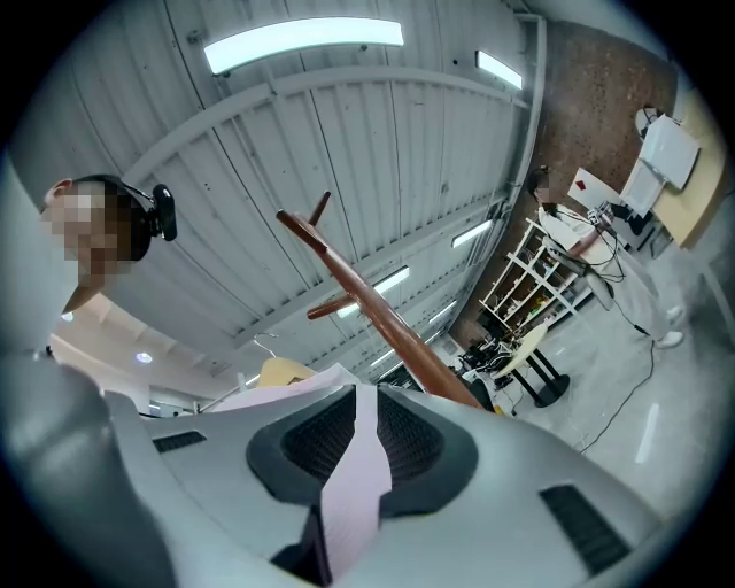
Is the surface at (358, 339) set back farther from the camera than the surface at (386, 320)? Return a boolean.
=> True
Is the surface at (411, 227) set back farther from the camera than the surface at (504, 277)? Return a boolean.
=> False
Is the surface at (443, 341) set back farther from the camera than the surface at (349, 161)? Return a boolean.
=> True
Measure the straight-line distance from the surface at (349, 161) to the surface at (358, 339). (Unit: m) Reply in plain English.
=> It comes to 3.11 m.
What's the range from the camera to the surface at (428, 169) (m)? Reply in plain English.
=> Estimated at 1.79 m.
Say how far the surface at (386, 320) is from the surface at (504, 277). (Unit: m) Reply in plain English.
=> That's roughly 4.79 m.
